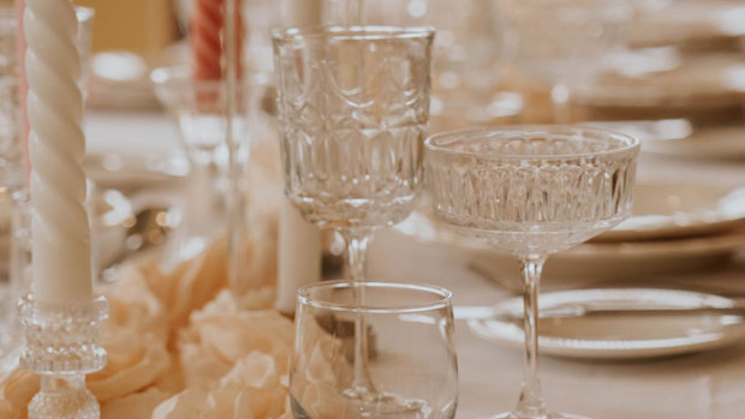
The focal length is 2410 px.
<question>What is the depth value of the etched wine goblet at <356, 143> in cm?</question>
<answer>Approximately 113.1 cm.</answer>
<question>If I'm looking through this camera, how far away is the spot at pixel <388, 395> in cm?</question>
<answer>Approximately 102.8 cm.</answer>
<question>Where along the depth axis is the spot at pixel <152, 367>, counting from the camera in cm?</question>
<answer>Approximately 116.9 cm.</answer>
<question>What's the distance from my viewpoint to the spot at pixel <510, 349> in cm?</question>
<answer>Approximately 127.3 cm.</answer>
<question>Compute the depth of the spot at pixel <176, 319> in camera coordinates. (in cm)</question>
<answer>Approximately 127.2 cm.</answer>
